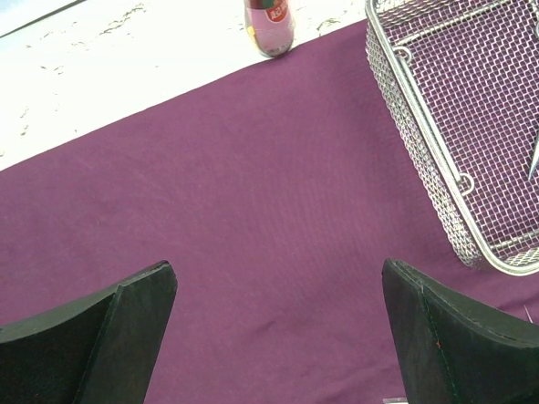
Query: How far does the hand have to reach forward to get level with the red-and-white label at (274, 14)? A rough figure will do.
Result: 0.24 m
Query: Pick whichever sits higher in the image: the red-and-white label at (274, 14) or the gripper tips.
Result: the red-and-white label at (274, 14)
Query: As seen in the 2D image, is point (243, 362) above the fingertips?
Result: no
